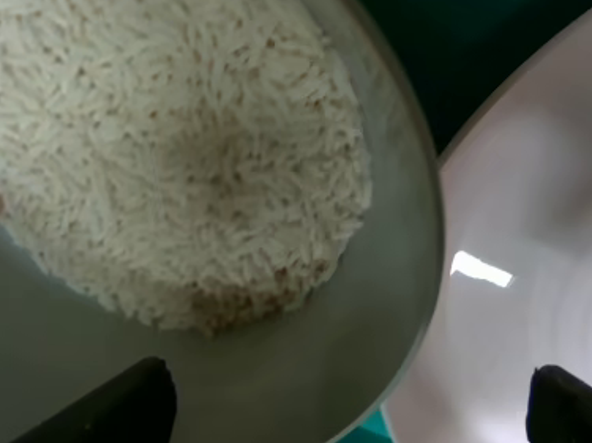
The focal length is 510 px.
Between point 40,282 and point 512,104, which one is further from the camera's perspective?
point 40,282

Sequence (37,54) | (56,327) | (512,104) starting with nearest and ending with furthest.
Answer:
(512,104) → (37,54) → (56,327)

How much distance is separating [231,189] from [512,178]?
2.43 inches

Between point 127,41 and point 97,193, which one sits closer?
point 127,41

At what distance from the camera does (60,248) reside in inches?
5.39

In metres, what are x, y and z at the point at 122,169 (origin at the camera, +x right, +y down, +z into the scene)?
(-0.039, -0.012, 0.121)

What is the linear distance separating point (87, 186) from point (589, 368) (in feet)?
0.430

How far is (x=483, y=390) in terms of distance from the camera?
13.5 centimetres

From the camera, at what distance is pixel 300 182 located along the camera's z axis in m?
0.114

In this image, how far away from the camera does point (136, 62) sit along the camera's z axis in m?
0.108

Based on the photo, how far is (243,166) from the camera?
0.378ft

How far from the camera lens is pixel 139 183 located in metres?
0.123

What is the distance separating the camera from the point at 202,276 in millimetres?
134

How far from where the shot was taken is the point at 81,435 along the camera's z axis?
70mm

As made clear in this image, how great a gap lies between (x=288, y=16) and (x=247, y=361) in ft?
0.271

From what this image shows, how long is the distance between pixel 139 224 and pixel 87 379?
0.142 ft

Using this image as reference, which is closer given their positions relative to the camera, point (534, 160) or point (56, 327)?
point (534, 160)

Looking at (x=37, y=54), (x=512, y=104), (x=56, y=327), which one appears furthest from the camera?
(x=56, y=327)

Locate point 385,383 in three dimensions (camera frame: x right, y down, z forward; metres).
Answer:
(0.016, 0.029, 0.092)

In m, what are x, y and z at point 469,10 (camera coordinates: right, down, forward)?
(0.034, -0.041, 0.096)

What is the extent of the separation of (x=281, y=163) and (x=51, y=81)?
51 mm

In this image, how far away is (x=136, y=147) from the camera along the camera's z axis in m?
0.118

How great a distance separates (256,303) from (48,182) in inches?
2.24
